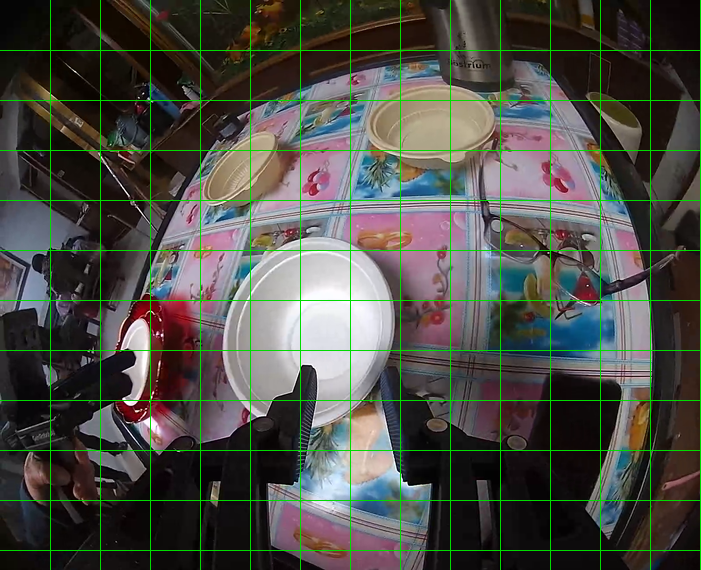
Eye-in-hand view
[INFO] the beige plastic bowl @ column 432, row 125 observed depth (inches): 11.0
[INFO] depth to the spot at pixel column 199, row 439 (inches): 10.3
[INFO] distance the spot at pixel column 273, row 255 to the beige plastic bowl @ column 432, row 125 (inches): 10.3
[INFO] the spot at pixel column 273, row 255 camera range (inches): 8.9
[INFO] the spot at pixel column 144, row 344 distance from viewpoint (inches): 12.0
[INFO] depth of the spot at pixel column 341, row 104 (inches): 14.8
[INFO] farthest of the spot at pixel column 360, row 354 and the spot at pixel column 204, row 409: spot at pixel column 204, row 409
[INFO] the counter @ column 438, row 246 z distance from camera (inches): 9.0
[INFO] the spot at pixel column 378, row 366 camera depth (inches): 6.6
